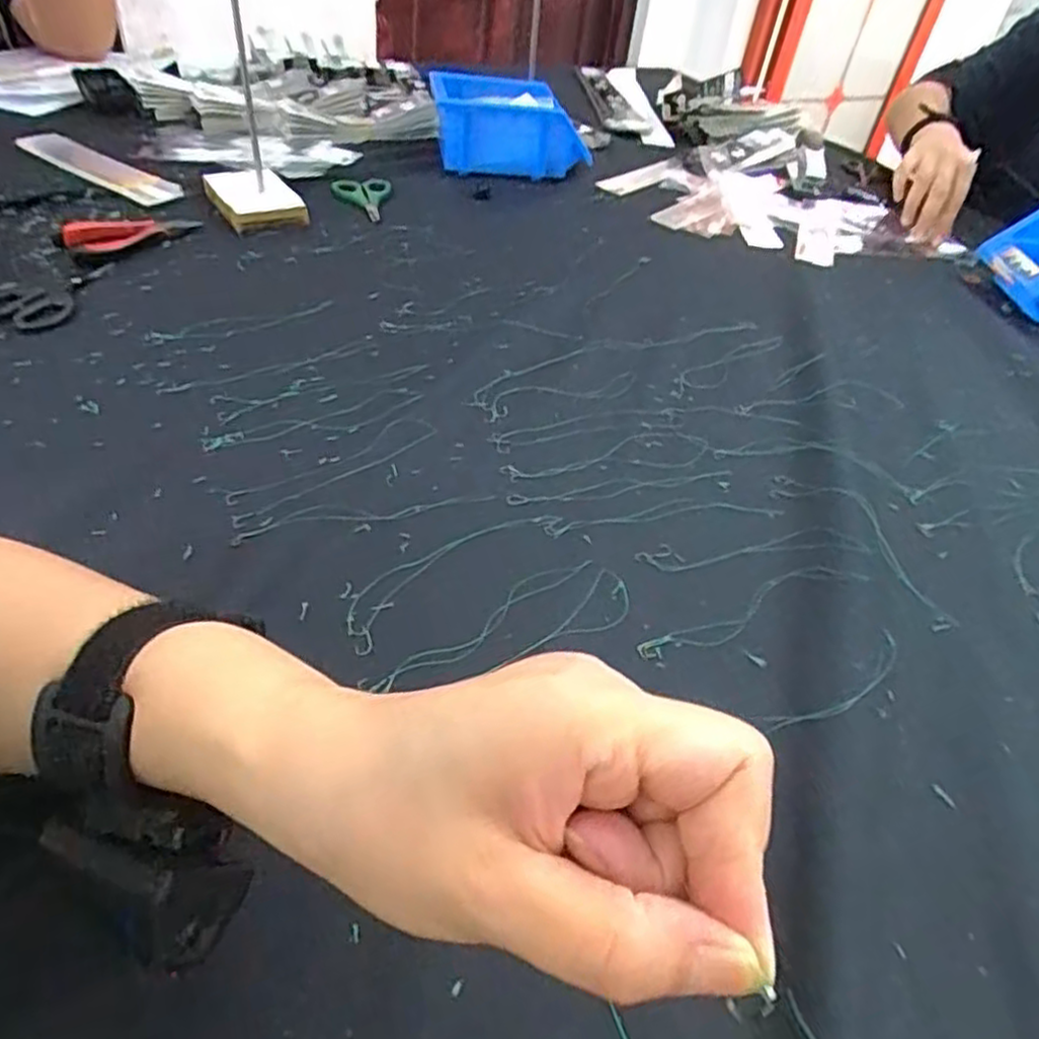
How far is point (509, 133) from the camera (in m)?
0.807
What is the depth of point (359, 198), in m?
0.733
